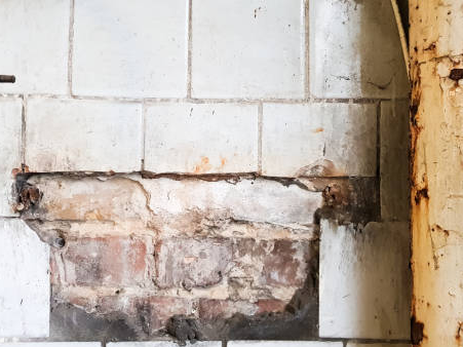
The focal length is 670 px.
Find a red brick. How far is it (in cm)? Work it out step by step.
Position in the image: (105, 262)
Edge pixels: (63, 262), (147, 261)
Span in the image = √((147 - 63)² + (262 - 261)²) = 84 px
Actual span ≈ 11.0 cm
Depth = focal length · actual span / span in the image = 670 · 11.0 / 84 = 87.7 cm
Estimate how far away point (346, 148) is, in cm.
87.8
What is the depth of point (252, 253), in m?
0.888
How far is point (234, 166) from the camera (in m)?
0.875
